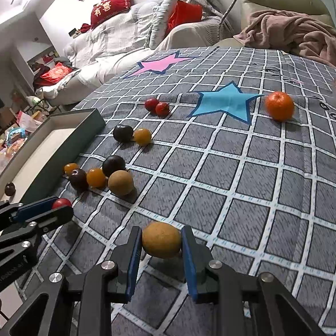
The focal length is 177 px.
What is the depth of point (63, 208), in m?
0.150
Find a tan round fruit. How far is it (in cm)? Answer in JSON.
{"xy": [162, 240], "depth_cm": 10.3}
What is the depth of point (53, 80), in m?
1.802
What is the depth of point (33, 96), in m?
1.814
